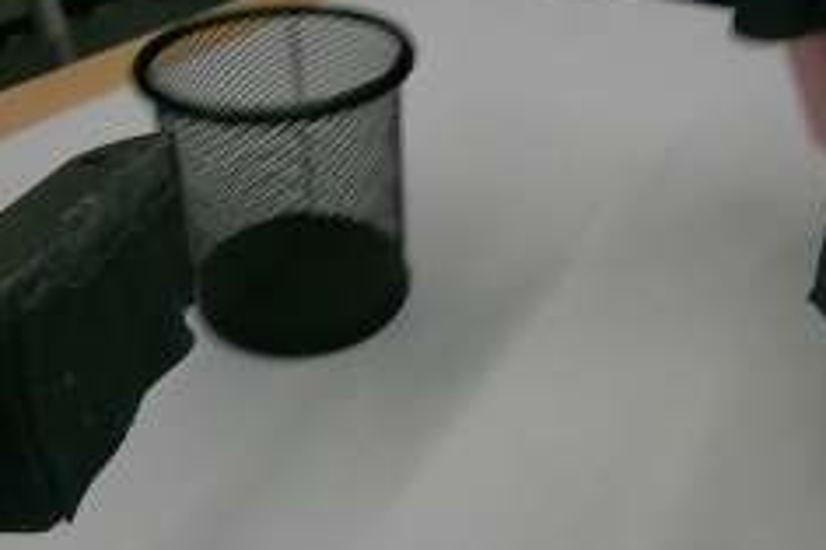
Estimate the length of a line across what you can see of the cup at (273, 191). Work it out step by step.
Physical span ≈ 12.4 cm
Endpoints: (273, 8), (273, 352)
Apparent span = 352 − 8 = 344 px
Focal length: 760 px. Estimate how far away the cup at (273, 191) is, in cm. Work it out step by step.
Distance = focal length × physical span / apparent span = 760 × 12.4 / 344 = 27.4 cm
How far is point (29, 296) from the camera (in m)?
0.066
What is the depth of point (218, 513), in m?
0.215
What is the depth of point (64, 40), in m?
1.716
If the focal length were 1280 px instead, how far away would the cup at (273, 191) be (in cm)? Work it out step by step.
Distance = focal length × physical span / apparent span = 1280 × 12.4 / 344 = 46.1 cm
